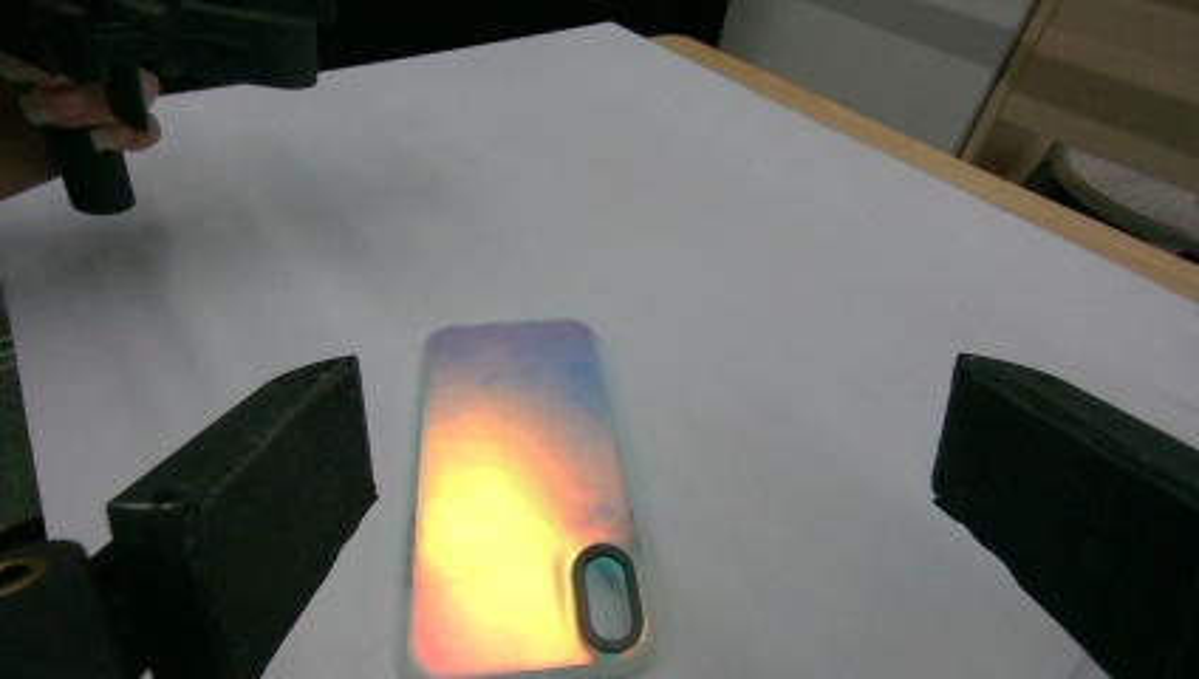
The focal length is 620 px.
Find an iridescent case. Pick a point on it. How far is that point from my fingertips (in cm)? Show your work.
Where the fingertips would meet: at (646, 385), depth ≈ 11.2 cm
Iridescent case: at (527, 584), depth ≈ 19.7 cm
Ahead = object depth − fingertip depth = 19.7 − 11.2 = 8.5 cm
Right of the fingertips ≈ -3.1 cm
Down from the fingertips ≈ 7.0 cm
Total distance = √(ahead² + right² + down²) = √(8.5² + (-3.1)² + 7.0²) = 11.4 cm
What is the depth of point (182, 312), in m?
0.273
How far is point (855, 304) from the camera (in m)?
0.318
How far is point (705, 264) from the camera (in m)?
0.333
